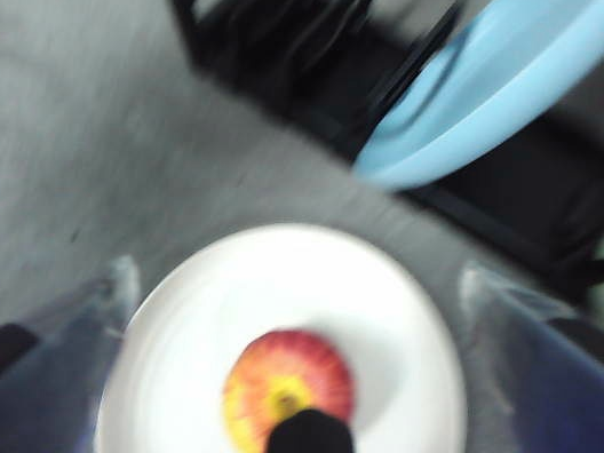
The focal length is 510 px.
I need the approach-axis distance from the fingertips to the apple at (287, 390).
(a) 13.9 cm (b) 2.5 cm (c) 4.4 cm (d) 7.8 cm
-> d
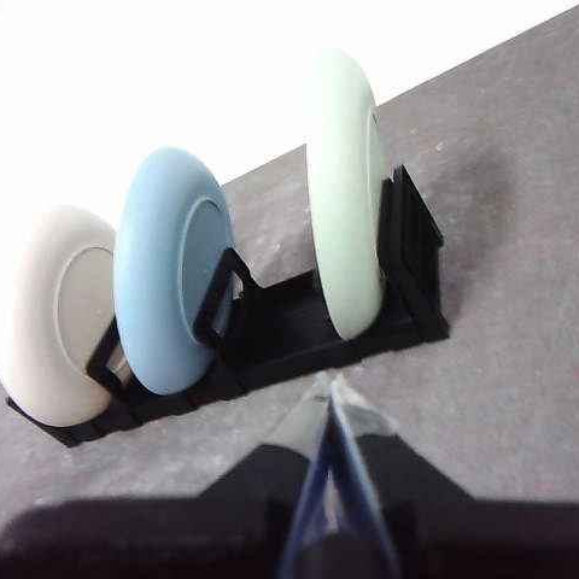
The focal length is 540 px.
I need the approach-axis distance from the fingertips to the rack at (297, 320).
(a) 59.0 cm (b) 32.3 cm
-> b
